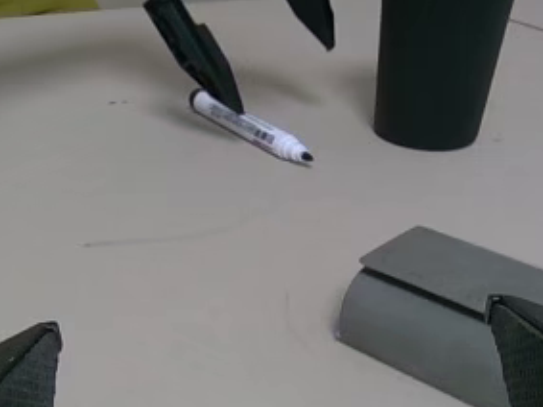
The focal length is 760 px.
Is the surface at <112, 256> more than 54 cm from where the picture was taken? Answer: No
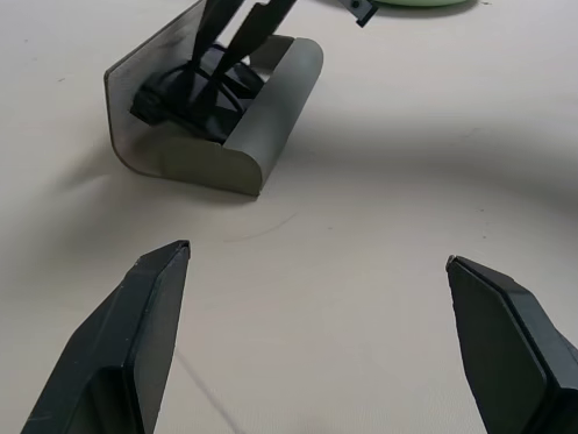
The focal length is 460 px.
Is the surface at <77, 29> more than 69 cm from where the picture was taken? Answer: No
